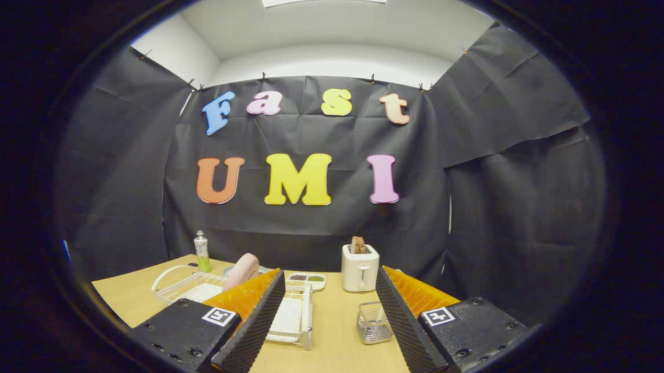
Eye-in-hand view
<question>How far is the white toaster near (360, 267) from me, looking through this camera? No need to be exact.</question>
<answer>Roughly 546 mm from the viewpoint.</answer>
<question>I need to know which is nearer the camera, the bottle near (201, 251) or point (210, 284).</question>
<answer>That's point (210, 284).</answer>
<question>Estimate the true distance between the bottle near (201, 251) and the white toaster near (360, 267). No need to be exact.</question>
<answer>approx 643 mm</answer>
